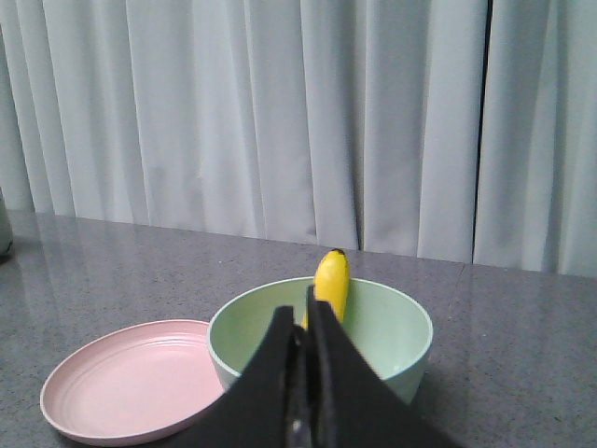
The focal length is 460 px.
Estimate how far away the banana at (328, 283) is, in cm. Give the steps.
Real span ≈ 3.7 cm
Edges: (313, 281), (348, 286)
Span in the image = √((348 - 313)² + (286 - 281)²) = 35 px
Depth = focal length · real span / span in the image = 460 · 3.7 / 35 = 48.6 cm
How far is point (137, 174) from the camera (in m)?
1.063
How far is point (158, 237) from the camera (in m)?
1.006
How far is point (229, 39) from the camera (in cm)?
85.7
